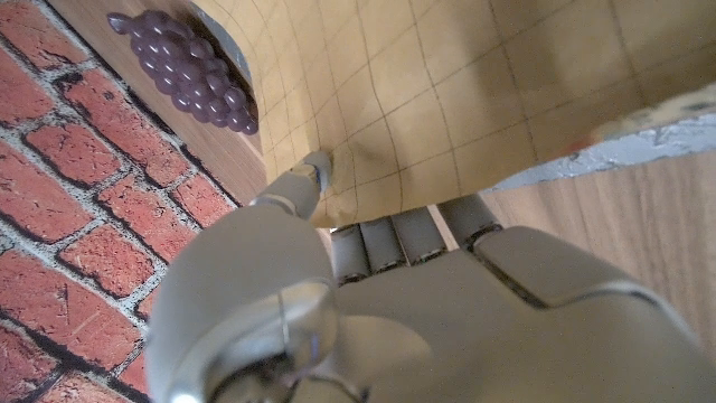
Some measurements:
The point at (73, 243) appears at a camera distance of 33.0cm.
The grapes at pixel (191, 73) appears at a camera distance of 21.1cm.
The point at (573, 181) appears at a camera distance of 15.8cm.
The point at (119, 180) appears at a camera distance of 36.7cm.
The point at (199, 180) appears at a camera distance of 43.2cm.
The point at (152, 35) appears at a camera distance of 20.1cm.
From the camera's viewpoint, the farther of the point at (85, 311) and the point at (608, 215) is the point at (85, 311).
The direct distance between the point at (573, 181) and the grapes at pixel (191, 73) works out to 29.5cm.
